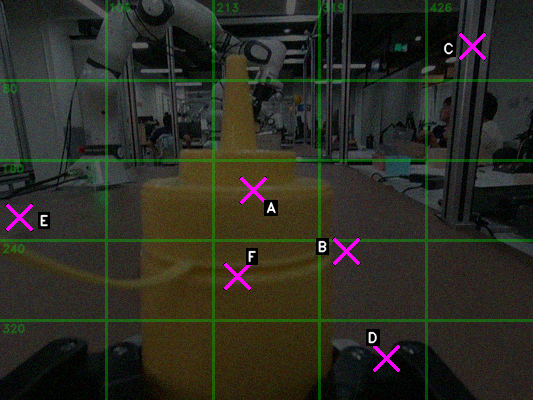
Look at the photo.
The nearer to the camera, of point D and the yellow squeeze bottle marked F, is the yellow squeeze bottle marked F.
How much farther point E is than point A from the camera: 638 mm.
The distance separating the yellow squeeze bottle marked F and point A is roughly 21 mm.
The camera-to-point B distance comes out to 495 mm.
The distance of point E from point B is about 716 mm.
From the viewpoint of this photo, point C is 552 mm away.
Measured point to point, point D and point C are 633 mm apart.
